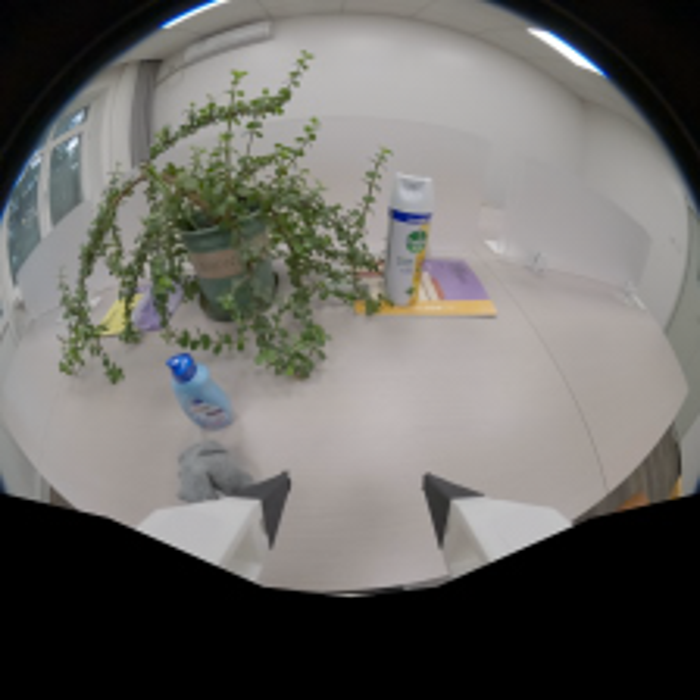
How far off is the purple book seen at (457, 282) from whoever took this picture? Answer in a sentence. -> The depth is 495 mm.
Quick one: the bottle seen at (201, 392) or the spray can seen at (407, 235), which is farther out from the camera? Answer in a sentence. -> The spray can is further away.
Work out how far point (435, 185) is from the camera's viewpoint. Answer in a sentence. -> That's 460 mm.
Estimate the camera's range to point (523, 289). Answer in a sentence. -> It's about 514 mm away.
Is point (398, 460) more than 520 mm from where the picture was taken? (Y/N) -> N
